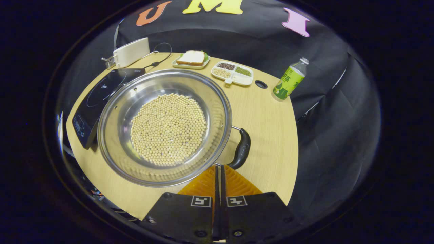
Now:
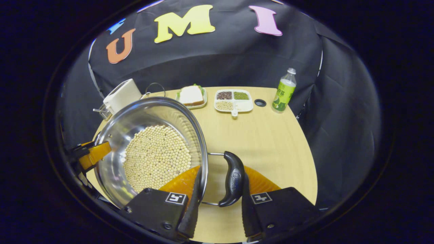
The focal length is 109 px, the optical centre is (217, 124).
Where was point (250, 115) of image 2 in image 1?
[245, 90]
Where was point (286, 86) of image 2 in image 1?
[293, 72]
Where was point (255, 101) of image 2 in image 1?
[257, 81]
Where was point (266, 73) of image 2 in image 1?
[278, 64]
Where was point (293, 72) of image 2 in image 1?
[306, 62]
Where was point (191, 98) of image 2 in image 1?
[191, 59]
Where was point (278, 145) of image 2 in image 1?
[263, 129]
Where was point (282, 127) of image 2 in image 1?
[276, 113]
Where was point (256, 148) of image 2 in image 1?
[235, 122]
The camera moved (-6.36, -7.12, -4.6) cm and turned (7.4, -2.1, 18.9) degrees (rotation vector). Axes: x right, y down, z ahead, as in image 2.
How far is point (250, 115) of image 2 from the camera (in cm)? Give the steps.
In image 1: (245, 90)
Lens distortion: too large to triangulate
Estimated depth ~ 41.2 cm
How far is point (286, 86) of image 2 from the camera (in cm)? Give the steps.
In image 1: (293, 72)
Lens distortion: too large to triangulate
Estimated depth ~ 30.7 cm
